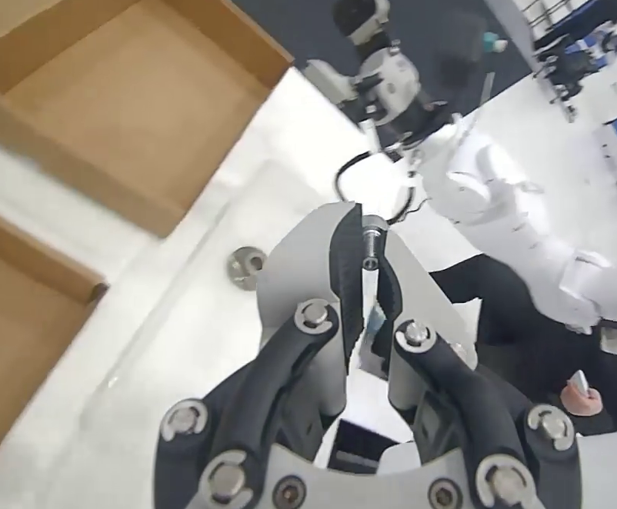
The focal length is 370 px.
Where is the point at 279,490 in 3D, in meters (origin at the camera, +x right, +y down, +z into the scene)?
(-0.005, 0.039, 0.063)

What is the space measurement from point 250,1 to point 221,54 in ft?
2.27

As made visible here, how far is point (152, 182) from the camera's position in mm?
441

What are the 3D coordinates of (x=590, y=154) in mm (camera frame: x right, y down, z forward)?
(4365, -1547, 5002)

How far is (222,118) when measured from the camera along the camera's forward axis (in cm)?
52.3

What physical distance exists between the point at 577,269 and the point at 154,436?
58.4cm

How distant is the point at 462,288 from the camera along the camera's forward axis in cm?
131.9

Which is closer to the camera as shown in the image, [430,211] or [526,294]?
[526,294]

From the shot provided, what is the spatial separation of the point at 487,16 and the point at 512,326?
97.8cm

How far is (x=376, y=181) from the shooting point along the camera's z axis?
673mm

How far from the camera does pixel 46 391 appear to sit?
1.105 ft

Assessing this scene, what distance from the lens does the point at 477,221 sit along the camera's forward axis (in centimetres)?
45.4

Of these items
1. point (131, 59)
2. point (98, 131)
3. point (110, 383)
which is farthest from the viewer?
point (131, 59)

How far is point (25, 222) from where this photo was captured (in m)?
0.37

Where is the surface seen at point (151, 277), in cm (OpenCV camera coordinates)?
(-16.4, 2.3, 41.3)

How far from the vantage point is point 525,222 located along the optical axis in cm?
42.8

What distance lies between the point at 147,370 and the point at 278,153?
13.34 inches

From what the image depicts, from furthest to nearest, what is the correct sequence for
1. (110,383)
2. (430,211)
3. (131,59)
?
1. (430,211)
2. (131,59)
3. (110,383)

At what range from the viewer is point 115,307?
0.39 meters

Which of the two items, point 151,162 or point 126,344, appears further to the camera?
point 151,162

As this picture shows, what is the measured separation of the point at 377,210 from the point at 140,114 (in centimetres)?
38.4

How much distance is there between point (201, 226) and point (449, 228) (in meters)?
1.91

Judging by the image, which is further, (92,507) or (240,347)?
(240,347)
